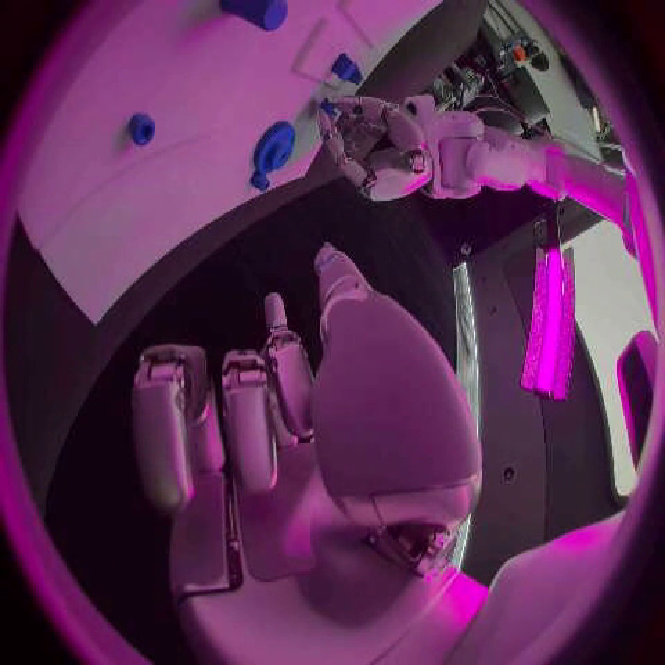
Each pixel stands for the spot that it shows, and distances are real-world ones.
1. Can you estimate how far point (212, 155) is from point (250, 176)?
It comes to 7.7 centimetres.
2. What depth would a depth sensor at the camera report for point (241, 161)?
Roughly 15.9 centimetres.
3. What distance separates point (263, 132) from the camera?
Close to 14.9 centimetres.
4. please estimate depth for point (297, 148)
Close to 22.8 centimetres.
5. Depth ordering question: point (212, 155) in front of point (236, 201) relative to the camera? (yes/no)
yes
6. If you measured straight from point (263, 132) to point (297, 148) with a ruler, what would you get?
Approximately 9.7 centimetres.
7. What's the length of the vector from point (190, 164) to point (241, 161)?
~6.8 centimetres
